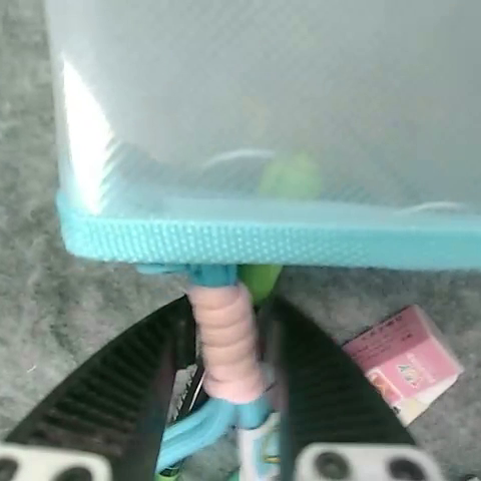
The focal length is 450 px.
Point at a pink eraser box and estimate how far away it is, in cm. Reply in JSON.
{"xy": [403, 355], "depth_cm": 12.4}
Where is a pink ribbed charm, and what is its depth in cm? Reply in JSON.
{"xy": [222, 310], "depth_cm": 11.6}
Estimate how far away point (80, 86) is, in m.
0.109
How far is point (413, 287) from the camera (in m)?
0.132
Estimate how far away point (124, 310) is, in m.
0.138
